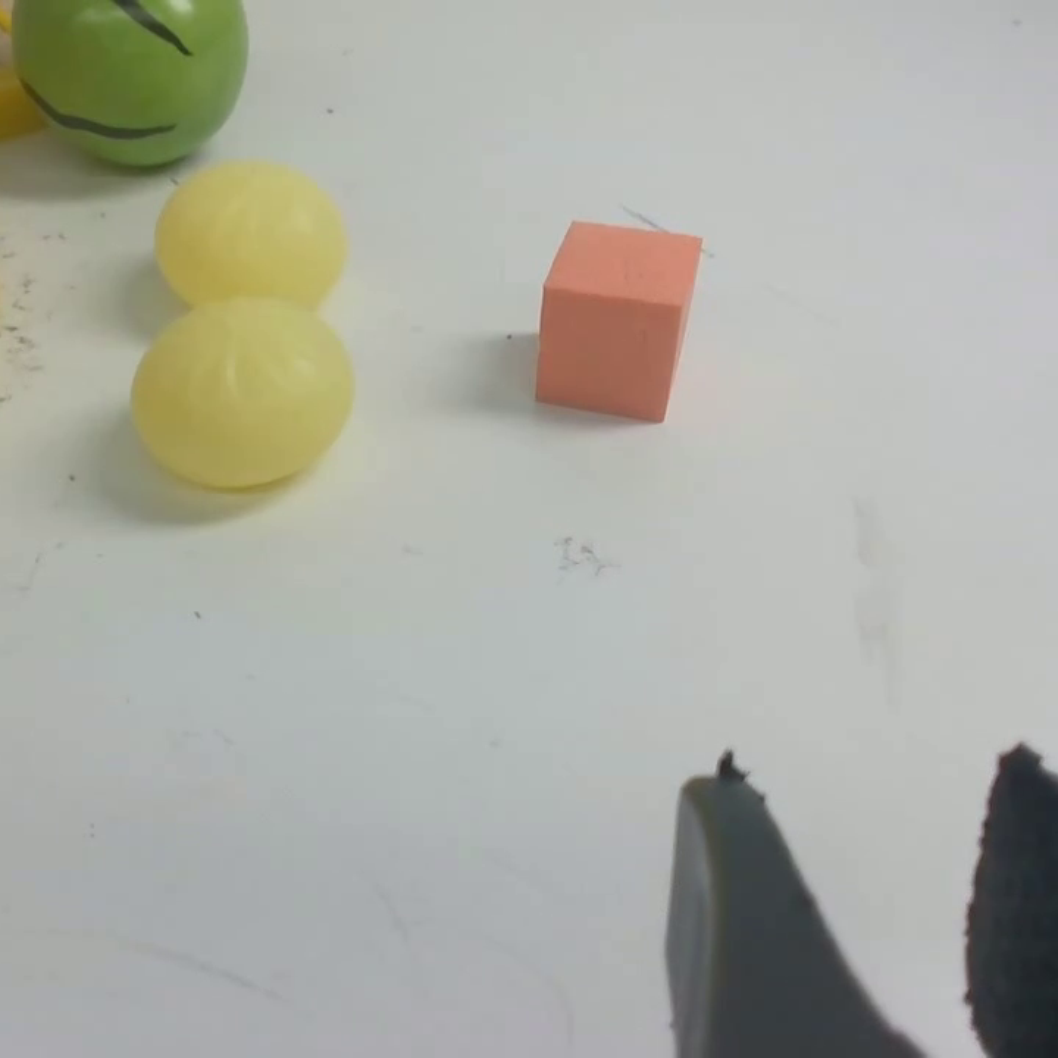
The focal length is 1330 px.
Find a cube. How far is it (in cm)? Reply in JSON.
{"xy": [620, 284], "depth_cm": 33.5}
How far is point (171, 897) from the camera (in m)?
0.26
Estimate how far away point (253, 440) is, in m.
0.32
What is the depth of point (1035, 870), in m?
0.10
